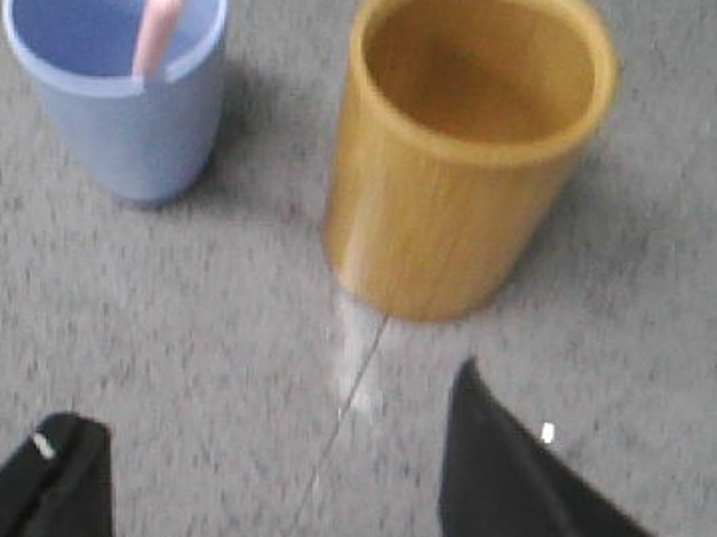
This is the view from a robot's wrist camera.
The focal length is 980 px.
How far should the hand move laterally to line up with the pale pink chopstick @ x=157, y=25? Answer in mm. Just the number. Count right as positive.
-28

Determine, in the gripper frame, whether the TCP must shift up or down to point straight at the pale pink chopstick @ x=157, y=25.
up

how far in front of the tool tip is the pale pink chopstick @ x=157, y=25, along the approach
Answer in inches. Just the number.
6.0

